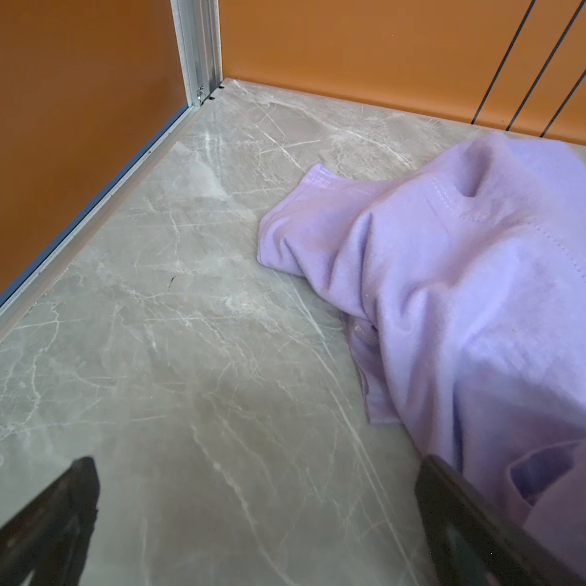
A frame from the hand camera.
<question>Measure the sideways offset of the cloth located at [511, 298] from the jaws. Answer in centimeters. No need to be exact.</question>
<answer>right by 13 centimetres</answer>
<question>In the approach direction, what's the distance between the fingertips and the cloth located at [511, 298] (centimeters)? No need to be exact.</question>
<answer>about 8 centimetres</answer>
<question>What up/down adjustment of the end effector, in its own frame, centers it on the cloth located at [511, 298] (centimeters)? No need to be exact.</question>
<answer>up by 1 centimetre</answer>
